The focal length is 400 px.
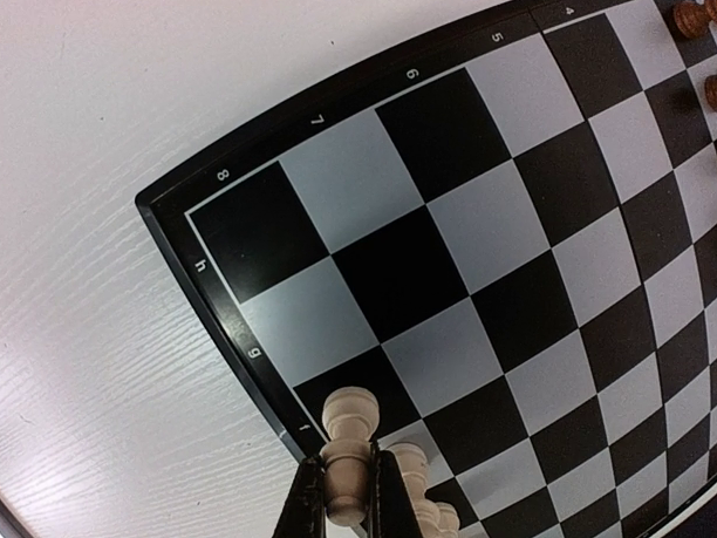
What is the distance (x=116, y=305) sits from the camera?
131 millimetres

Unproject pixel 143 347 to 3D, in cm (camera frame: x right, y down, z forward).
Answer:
(-8.0, 3.0, 13.5)

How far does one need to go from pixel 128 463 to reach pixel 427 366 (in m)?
0.137

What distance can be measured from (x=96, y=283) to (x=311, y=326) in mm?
85

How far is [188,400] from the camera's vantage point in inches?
5.48

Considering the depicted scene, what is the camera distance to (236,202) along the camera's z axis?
0.113 meters

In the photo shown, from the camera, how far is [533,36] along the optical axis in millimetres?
108

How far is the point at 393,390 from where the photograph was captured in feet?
0.414

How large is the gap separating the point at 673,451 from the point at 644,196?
13.0 centimetres

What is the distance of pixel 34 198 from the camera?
122 mm

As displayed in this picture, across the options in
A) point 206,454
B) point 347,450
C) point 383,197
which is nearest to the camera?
point 347,450

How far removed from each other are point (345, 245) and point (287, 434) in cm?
6.7

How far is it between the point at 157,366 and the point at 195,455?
42 millimetres

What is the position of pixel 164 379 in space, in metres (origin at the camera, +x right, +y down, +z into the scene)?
(-0.073, 0.042, 0.137)

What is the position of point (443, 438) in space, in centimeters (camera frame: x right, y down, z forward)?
(3.0, 5.9, 13.1)

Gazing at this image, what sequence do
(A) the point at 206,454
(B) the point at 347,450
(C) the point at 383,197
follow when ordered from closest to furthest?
(B) the point at 347,450, (C) the point at 383,197, (A) the point at 206,454

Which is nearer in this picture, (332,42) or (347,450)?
(347,450)

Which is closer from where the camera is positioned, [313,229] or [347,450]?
[347,450]

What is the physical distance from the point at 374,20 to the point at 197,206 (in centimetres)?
8.5

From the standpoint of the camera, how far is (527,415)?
0.131 metres

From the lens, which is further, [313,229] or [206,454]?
[206,454]

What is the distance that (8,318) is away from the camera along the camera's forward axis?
0.425ft

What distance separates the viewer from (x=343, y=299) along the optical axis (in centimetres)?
12.0
